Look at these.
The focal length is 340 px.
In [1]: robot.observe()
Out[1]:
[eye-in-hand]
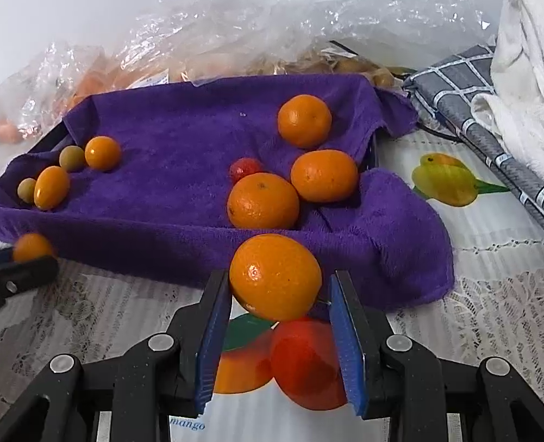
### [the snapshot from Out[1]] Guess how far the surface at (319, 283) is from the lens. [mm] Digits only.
116

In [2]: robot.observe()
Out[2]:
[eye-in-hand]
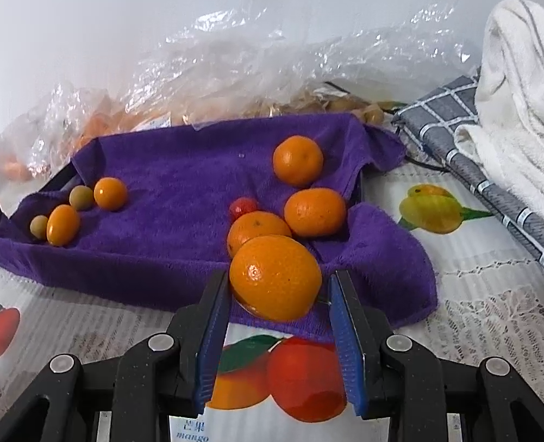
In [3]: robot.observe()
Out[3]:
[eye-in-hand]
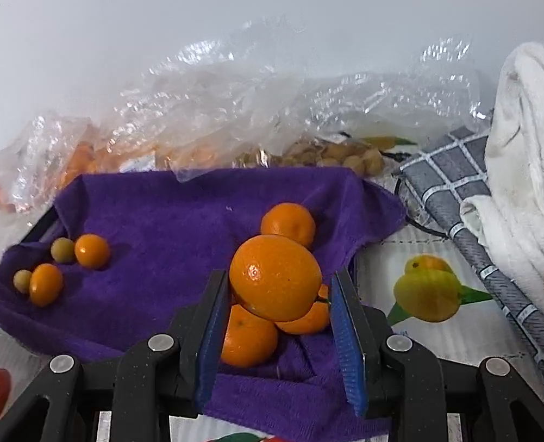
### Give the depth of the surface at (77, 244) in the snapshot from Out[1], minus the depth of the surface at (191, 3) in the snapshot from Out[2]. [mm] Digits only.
-177

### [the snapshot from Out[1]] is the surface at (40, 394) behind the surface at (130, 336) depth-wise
No

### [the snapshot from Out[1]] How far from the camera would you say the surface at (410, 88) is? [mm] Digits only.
291

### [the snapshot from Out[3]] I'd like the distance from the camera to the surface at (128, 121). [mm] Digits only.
380

